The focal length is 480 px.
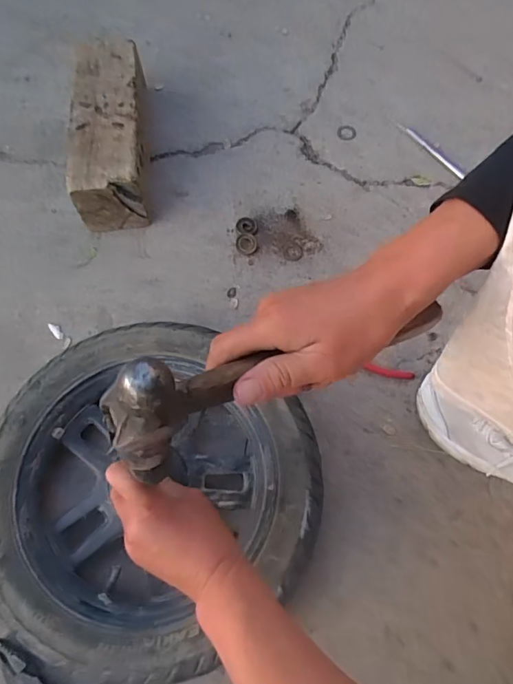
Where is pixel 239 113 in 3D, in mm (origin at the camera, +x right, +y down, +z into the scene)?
(-26, -348, 734)

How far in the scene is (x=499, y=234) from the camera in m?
0.30

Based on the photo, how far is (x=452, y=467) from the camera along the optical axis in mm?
557

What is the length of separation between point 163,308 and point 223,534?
1.062 feet

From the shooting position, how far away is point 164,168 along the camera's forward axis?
0.69 metres

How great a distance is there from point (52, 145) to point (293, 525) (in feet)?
2.02

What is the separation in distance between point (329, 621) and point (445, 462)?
0.707 feet

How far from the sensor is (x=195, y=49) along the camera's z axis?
2.556 ft

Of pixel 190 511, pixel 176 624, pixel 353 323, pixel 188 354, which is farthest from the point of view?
pixel 188 354

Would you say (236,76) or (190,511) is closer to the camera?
(190,511)

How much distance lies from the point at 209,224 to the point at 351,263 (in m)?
0.20

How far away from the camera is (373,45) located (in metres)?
0.80

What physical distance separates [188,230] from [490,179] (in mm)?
424

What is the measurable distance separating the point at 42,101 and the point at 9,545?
2.042ft

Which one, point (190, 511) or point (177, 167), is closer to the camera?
point (190, 511)

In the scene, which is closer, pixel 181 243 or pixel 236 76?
pixel 181 243

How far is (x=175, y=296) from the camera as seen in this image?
2.058ft

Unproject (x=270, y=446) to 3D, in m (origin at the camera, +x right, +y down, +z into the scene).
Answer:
(0.015, 0.110, 0.508)

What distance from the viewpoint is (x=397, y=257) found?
1.038 ft

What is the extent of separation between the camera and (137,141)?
2.025ft

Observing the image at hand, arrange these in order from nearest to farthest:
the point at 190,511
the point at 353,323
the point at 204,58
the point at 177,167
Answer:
the point at 353,323 → the point at 190,511 → the point at 177,167 → the point at 204,58

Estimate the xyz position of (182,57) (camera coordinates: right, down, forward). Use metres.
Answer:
(-0.118, -0.453, 0.769)

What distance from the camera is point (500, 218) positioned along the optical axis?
0.30 meters
